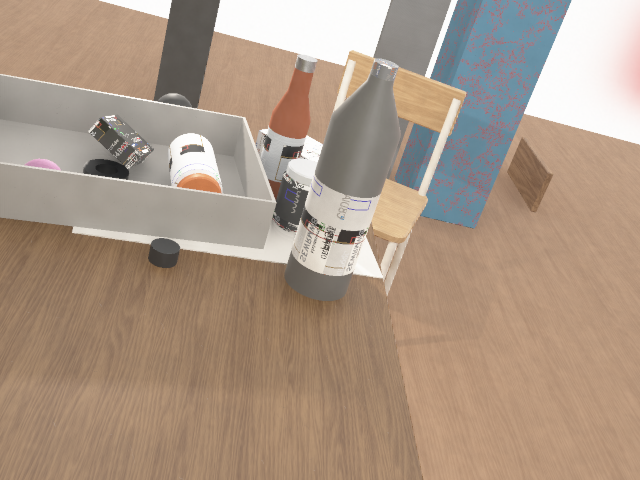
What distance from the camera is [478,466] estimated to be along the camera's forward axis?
2.250 m

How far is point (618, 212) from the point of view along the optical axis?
4.531 meters

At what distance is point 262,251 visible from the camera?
106.9 centimetres

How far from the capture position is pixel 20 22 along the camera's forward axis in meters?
4.533

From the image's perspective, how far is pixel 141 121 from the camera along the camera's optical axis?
4.088 ft

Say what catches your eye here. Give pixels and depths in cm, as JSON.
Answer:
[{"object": "box", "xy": [121, 140], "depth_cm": 110.4}]

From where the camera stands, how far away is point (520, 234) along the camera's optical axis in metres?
3.839

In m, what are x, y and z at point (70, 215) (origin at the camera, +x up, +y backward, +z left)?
(0.031, -0.982, 0.320)

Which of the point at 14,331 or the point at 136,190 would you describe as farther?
the point at 136,190

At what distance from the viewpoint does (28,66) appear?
3973mm

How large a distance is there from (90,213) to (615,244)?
11.843 feet

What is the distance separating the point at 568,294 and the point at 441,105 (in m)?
1.287

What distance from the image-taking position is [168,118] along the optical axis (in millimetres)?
1254

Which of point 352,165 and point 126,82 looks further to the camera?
point 126,82

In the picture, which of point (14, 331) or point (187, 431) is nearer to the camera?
point (187, 431)

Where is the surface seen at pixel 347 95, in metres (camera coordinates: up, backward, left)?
(0.502, -2.661, -0.096)

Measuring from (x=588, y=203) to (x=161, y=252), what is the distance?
3.994m

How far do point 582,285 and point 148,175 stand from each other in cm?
279.2
